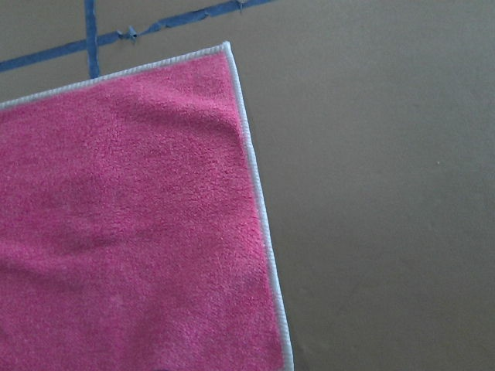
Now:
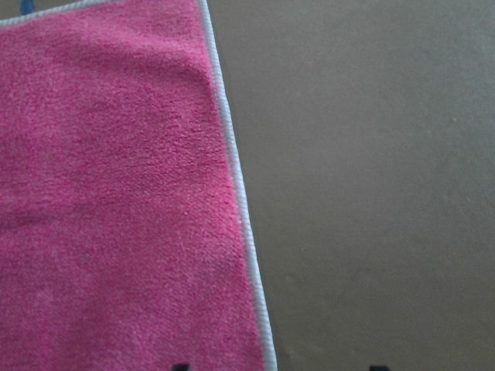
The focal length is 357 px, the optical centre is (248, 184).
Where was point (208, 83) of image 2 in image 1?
[238, 135]
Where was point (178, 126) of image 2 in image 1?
[215, 169]
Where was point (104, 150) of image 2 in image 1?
[158, 188]
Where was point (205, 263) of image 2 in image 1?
[237, 277]
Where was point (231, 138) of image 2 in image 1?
[256, 178]
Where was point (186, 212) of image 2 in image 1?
[222, 237]
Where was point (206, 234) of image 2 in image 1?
[237, 255]
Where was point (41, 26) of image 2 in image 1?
[106, 88]
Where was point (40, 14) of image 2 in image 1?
[105, 78]
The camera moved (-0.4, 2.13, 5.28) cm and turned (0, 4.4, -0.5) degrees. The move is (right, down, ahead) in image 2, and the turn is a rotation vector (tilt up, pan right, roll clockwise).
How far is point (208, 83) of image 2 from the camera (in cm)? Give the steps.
Same point in image 1: (238, 135)
Lens distortion: small
Without the rotation = (238, 135) rotated by (0, -4.4, 0.5) degrees = (211, 135)
Shift in y = 135 − 83 = 52 px
Pixels from centre = 135 − 184 = -49 px
Depth = (focal length × move down − pixels from centre × move ahead) / shift = (357 × 2.13 − (-49) × 5.28) / 52 = (760.41 − (-258.72)) / 52 = 1019.13 / 52 = 19.6 cm
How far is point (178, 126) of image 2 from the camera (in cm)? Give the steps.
Same point in image 1: (215, 169)
Lens distortion: small
Without the rotation = (215, 169) rotated by (0, -4.4, 0.5) degrees = (187, 168)
Shift in y = 168 − 126 = 42 px
Pixels from centre = 168 − 184 = -16 px
Depth = (focal length × move down − pixels from centre × move ahead) / shift = (357 × 2.13 − (-16) × 5.28) / 42 = (760.41 − (-84.48)) / 42 = 844.89 / 42 = 20.1 cm
